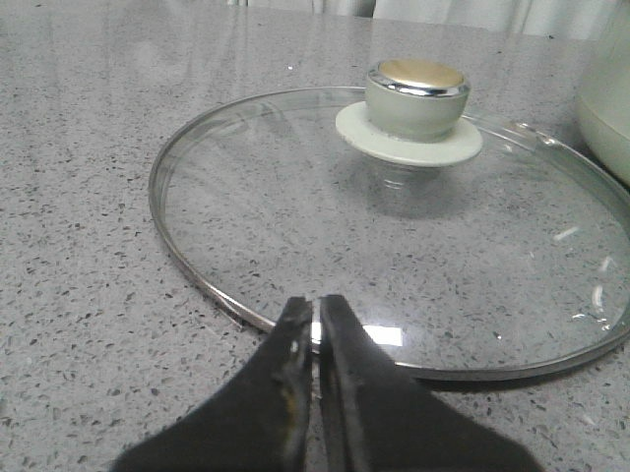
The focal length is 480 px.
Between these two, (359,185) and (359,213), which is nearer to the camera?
(359,213)

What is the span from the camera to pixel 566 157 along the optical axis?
0.30 metres

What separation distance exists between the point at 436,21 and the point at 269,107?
34.6cm

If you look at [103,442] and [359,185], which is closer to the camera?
[103,442]

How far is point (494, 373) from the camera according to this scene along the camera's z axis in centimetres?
16.2

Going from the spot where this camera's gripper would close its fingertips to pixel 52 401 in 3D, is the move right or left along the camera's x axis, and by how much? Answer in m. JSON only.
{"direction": "left", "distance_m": 0.076}

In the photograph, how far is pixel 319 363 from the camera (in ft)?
0.37

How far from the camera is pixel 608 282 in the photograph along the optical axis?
8.29 inches

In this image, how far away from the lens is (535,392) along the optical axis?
0.16m

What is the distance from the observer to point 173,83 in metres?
0.36

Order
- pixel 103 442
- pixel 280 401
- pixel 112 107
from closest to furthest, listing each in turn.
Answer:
pixel 280 401 → pixel 103 442 → pixel 112 107

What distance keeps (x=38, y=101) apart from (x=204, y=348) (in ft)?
0.75

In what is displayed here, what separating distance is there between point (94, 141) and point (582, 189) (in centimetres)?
27.6

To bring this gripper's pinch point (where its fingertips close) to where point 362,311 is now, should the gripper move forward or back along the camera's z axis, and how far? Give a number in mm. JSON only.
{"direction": "forward", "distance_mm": 67}

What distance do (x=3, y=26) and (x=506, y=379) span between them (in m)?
0.48

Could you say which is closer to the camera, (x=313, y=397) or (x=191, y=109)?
(x=313, y=397)

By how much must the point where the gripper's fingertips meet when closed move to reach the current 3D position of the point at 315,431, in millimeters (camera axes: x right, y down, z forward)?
(0, 30, 26)

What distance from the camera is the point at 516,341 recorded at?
7.02 inches

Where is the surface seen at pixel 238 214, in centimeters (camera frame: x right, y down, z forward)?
(-3.6, -0.1, 22.7)

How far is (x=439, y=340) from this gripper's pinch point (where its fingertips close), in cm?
7.5

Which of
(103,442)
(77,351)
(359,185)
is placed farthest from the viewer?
(359,185)

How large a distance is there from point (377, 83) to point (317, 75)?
19.0 centimetres

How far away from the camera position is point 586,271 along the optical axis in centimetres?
21.6

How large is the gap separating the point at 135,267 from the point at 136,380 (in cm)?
5.3

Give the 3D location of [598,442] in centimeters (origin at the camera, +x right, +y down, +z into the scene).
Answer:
(8.6, 6.9, 14.8)

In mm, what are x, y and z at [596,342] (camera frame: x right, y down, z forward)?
(103, 47, 181)

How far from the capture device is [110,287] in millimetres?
182
